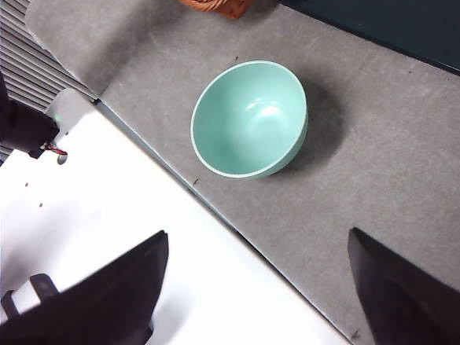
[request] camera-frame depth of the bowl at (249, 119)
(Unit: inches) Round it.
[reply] Approx. 15 inches
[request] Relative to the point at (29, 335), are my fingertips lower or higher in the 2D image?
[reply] Higher
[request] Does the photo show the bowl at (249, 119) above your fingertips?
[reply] Yes
